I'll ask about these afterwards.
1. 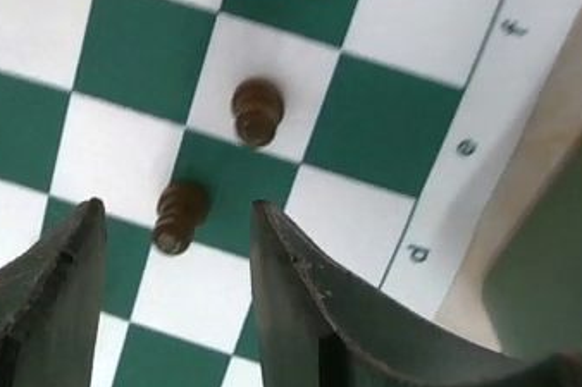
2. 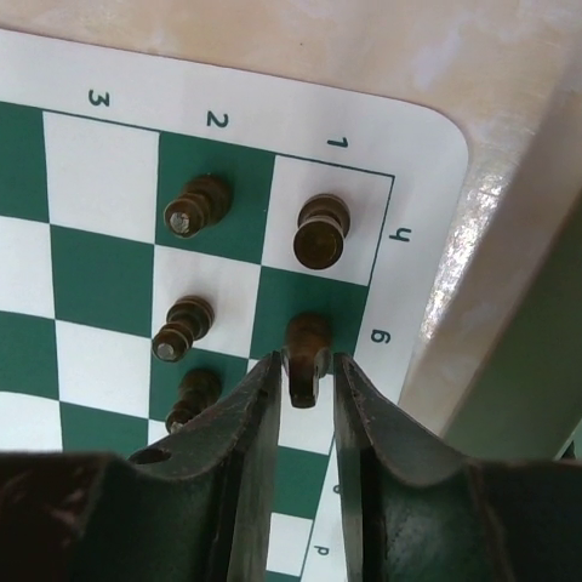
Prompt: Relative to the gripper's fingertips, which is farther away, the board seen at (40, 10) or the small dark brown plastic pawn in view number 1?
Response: board

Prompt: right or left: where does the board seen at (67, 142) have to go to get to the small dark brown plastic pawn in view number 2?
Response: right

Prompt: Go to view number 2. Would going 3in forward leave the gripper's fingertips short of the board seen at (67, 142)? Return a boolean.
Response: False

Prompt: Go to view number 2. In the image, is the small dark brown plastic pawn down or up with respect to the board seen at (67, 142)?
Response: down

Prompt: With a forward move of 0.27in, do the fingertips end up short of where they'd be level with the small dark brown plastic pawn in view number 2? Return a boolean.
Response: True

